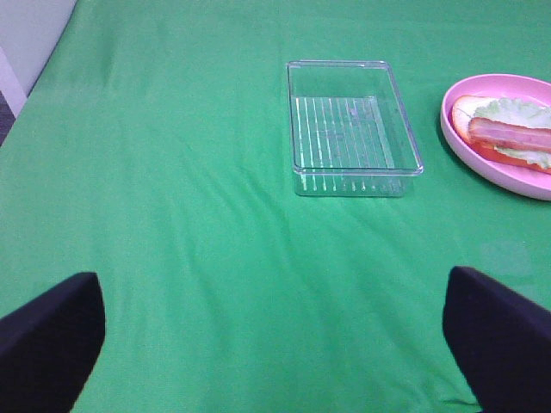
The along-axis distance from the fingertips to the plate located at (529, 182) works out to 32.0cm.
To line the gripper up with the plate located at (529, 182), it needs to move 27.4cm right.
